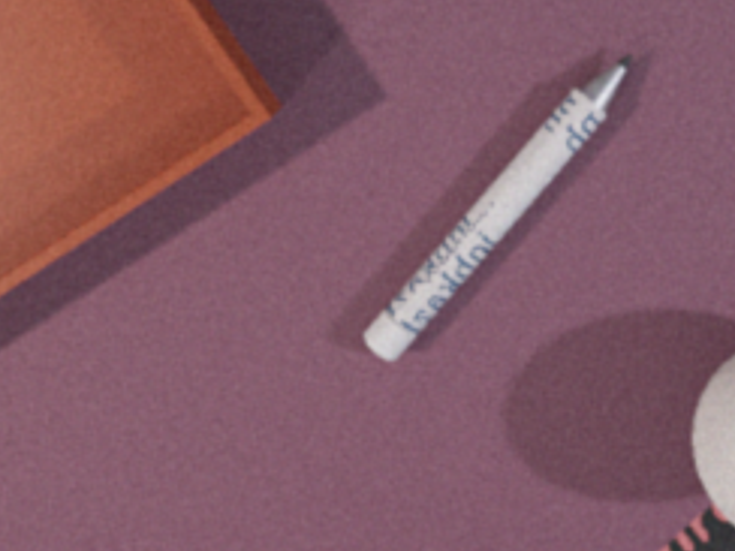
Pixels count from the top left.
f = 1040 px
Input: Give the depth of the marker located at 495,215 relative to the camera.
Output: Around 0.287 m
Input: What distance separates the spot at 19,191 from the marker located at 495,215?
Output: Around 0.131 m
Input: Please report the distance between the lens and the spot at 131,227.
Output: Around 0.303 m
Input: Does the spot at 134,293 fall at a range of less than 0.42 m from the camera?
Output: Yes
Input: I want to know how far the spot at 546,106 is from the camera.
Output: Around 0.289 m
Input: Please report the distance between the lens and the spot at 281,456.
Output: Around 0.320 m
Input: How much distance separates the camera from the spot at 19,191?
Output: Around 0.298 m
